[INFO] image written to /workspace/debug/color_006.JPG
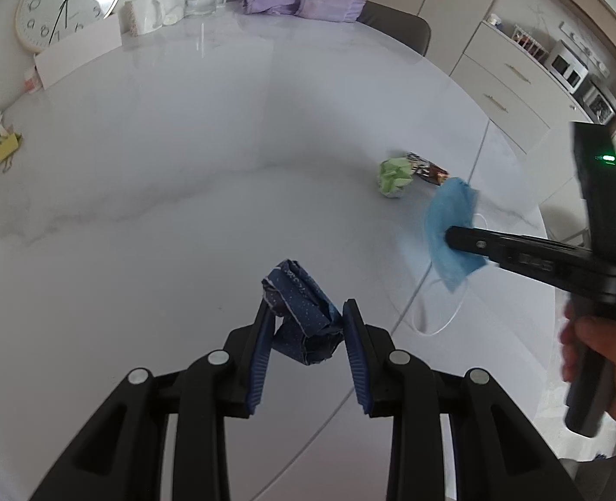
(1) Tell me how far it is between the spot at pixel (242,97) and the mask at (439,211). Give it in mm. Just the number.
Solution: 262
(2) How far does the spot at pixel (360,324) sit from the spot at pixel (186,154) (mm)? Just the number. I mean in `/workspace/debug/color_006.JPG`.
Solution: 230
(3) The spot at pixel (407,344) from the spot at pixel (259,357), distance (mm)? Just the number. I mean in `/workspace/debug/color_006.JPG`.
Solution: 155
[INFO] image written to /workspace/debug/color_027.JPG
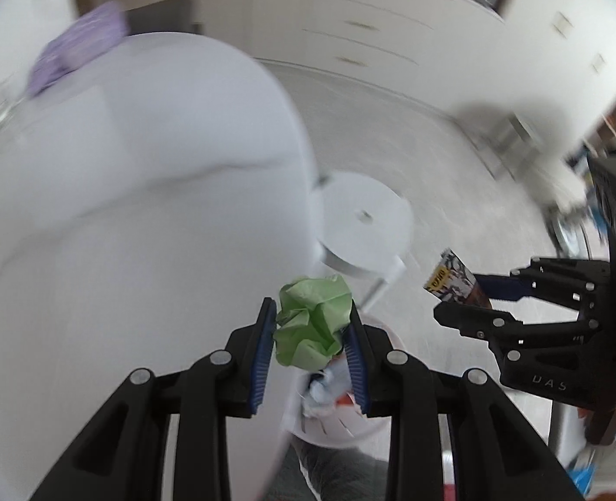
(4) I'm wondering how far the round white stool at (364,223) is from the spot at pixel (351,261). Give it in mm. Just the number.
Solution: 112
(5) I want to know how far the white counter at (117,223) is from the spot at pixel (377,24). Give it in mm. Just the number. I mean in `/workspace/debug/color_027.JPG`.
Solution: 1776
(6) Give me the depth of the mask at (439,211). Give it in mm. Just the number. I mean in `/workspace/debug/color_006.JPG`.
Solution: 211
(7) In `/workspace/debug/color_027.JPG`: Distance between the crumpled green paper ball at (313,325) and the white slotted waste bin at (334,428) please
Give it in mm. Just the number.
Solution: 459
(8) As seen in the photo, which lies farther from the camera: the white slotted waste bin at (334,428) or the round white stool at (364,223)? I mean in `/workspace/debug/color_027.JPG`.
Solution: round white stool
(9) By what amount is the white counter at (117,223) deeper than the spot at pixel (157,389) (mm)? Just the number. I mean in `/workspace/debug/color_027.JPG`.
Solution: 167
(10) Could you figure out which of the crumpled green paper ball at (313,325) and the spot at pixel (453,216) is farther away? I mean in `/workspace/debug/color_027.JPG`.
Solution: spot at pixel (453,216)
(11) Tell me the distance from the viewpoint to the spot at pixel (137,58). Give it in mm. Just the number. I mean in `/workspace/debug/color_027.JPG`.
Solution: 375
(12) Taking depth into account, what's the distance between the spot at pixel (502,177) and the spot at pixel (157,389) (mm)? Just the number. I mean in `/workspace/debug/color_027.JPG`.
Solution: 2098
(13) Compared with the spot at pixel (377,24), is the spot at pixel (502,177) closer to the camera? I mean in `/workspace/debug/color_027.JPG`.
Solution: nope
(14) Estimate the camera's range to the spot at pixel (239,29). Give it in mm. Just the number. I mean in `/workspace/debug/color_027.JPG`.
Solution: 1373
